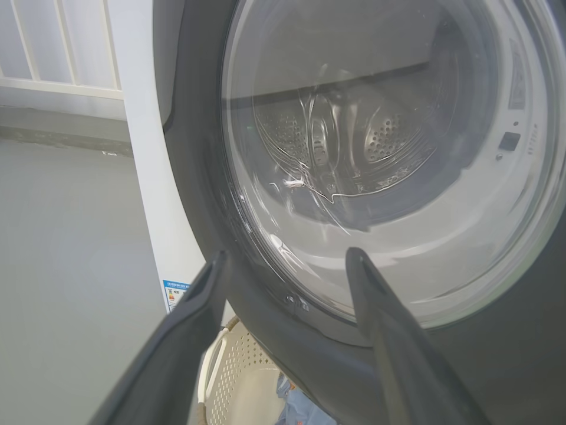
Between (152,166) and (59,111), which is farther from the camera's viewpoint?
(59,111)

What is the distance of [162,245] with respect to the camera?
0.491m

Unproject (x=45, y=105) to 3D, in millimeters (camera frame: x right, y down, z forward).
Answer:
(-1065, -478, 1313)

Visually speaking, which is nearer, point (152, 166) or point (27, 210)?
point (152, 166)

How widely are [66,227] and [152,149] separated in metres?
0.630

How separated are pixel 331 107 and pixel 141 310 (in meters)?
0.564

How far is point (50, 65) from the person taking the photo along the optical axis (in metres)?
1.150

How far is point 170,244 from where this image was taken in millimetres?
487

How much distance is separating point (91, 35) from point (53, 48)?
0.173 meters

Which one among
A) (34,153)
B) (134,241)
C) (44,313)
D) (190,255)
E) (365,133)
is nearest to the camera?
(365,133)

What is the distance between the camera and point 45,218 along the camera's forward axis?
0.858m

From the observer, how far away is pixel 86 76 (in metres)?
1.176

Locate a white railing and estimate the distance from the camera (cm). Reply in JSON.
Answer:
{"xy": [27, 52], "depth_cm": 111.9}

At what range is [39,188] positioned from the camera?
39.14 inches

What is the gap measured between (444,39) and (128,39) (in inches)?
13.95

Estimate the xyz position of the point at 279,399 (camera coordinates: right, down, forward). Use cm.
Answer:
(-0.7, 32.6, 51.6)

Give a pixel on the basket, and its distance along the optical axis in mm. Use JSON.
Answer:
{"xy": [242, 366], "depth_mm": 528}

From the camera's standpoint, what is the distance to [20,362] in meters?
0.526

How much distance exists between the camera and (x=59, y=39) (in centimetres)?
109.1
